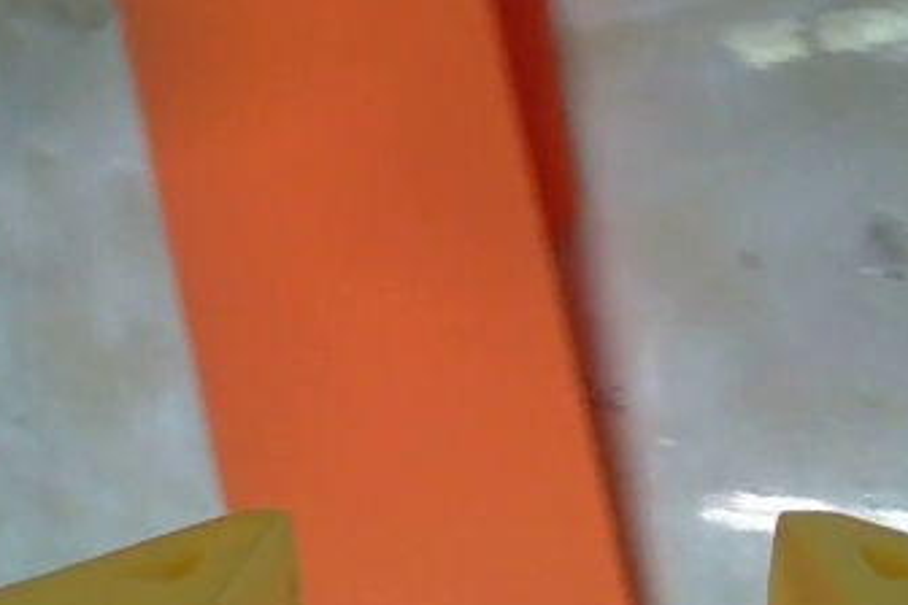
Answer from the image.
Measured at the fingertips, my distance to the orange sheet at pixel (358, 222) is 8.8 cm.
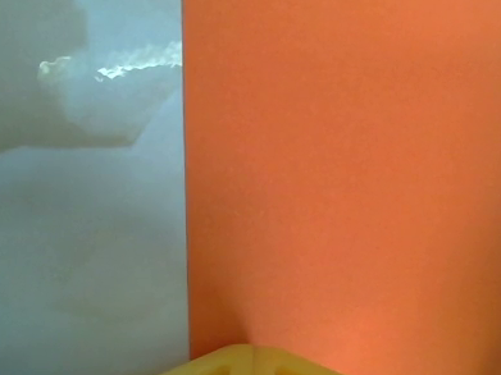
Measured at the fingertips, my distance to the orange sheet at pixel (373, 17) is 6.9 cm.
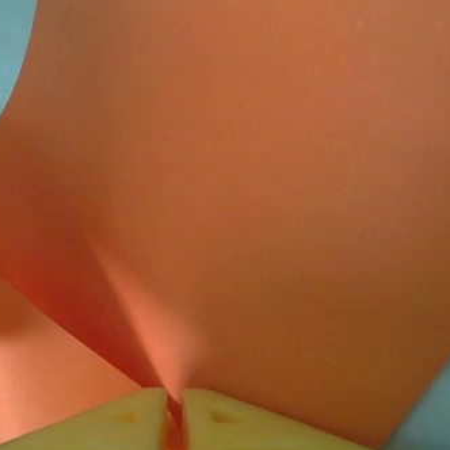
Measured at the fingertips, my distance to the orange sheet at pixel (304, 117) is 5.5 cm.
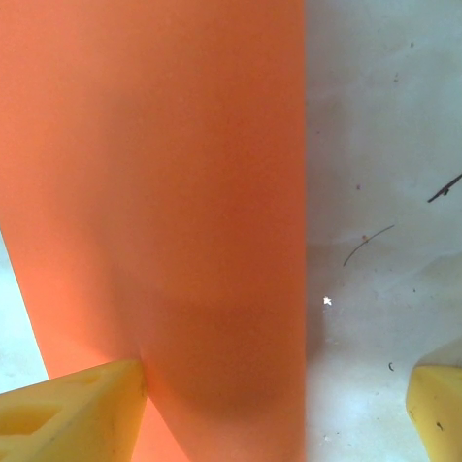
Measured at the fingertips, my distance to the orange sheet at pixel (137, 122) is 6.8 cm.
